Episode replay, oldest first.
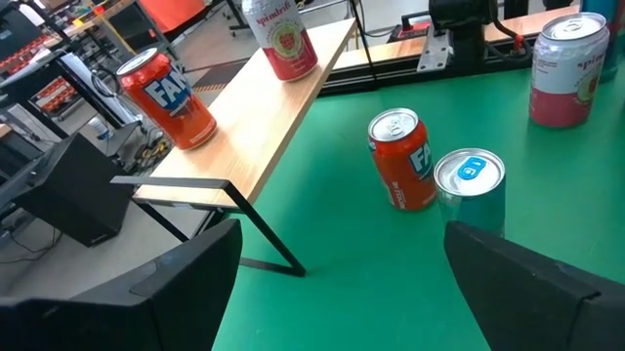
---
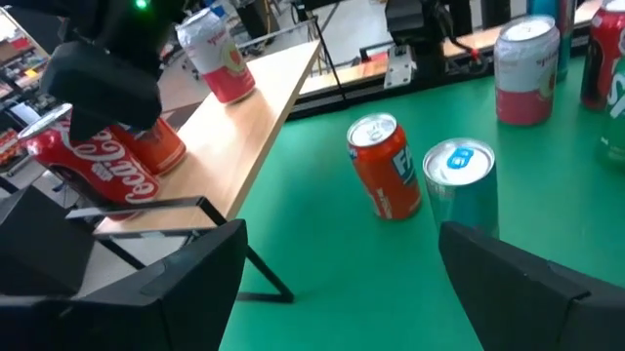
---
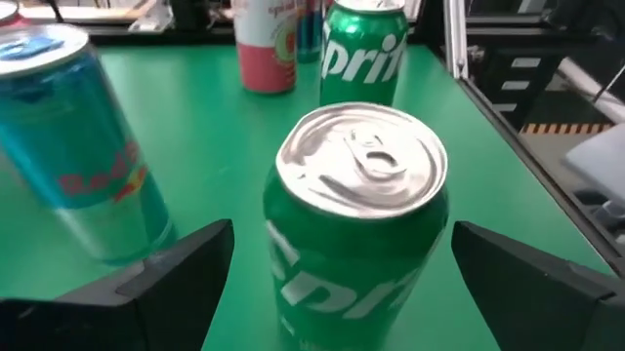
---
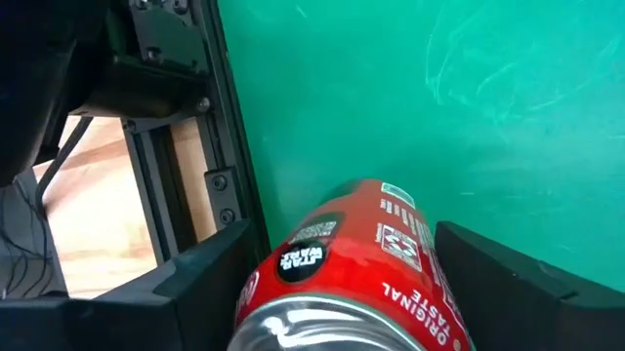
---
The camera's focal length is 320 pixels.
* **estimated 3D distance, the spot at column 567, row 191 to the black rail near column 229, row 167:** 0.2 m.
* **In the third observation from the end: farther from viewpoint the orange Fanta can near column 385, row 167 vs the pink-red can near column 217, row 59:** The pink-red can.
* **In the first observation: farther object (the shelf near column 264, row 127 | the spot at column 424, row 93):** The spot at column 424, row 93.
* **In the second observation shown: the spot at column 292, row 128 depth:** 0.7 m.
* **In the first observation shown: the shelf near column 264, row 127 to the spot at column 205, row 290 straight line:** 0.3 m.
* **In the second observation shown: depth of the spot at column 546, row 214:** 0.3 m.
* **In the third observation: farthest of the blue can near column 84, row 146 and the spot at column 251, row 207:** The spot at column 251, row 207.
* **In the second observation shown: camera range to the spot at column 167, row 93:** 4.6 m.
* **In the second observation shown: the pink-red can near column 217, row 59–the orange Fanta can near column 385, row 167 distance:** 0.3 m.
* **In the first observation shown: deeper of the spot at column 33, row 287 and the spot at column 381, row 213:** The spot at column 33, row 287.
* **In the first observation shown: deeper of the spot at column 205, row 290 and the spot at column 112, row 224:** The spot at column 112, row 224.
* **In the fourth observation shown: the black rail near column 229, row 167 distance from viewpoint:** 0.2 m.
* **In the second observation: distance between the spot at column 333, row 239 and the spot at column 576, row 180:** 0.3 m.
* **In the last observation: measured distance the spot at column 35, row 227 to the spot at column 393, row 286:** 0.3 m.
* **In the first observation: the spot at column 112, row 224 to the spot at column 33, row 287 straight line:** 0.7 m.
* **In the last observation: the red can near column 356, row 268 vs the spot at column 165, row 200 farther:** The spot at column 165, row 200.
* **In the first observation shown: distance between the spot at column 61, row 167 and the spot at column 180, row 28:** 4.0 m.
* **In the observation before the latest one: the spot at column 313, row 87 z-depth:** 0.4 m.
